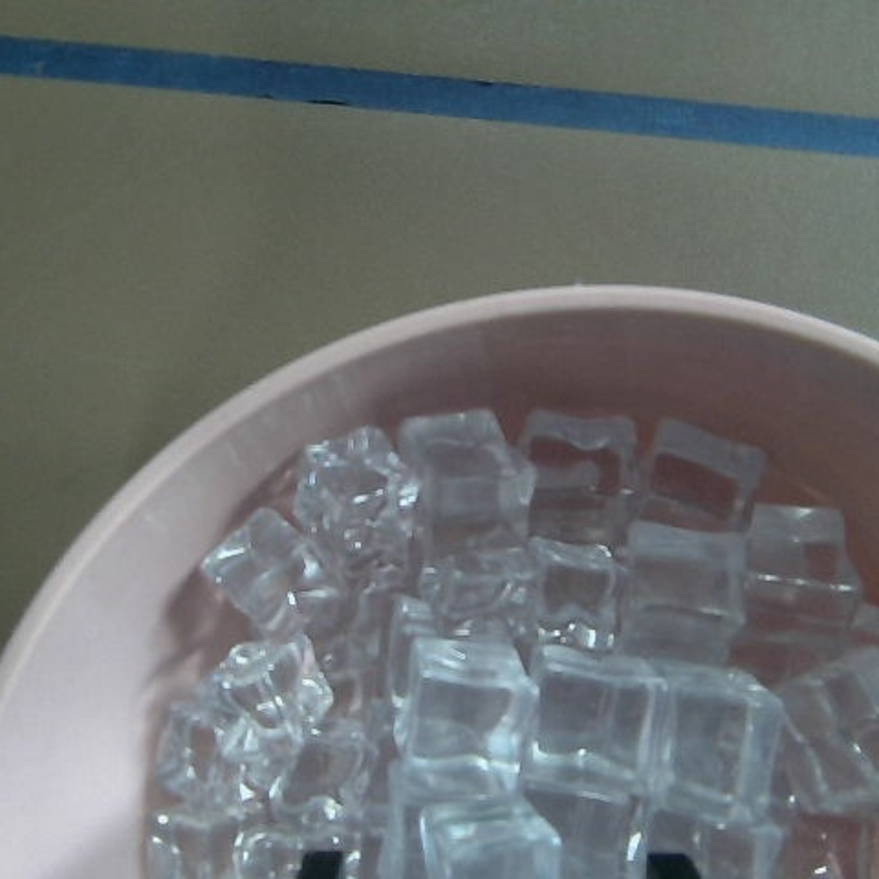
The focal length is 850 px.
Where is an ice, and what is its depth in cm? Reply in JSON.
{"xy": [495, 837], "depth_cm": 16.0}
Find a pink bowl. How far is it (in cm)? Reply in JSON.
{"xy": [865, 429], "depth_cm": 14.5}
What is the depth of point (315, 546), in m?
0.171
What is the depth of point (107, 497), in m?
0.225
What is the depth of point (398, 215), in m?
0.223
